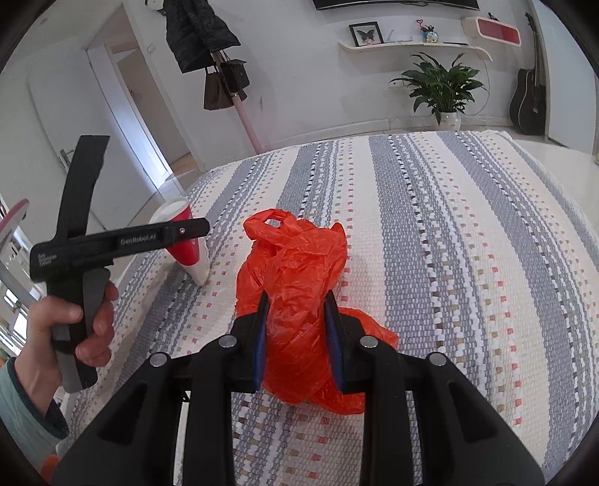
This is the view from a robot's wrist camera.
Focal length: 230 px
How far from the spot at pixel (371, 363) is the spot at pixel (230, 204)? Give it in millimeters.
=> Roughly 306 millimeters
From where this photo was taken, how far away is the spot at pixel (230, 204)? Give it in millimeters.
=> Roughly 329 millimeters
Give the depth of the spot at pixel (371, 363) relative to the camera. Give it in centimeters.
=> Roughly 6.6 centimeters
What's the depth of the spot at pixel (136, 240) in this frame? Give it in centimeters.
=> Roughly 13.9 centimeters
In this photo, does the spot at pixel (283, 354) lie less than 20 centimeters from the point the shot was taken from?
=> Yes
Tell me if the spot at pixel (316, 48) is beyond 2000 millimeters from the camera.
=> No
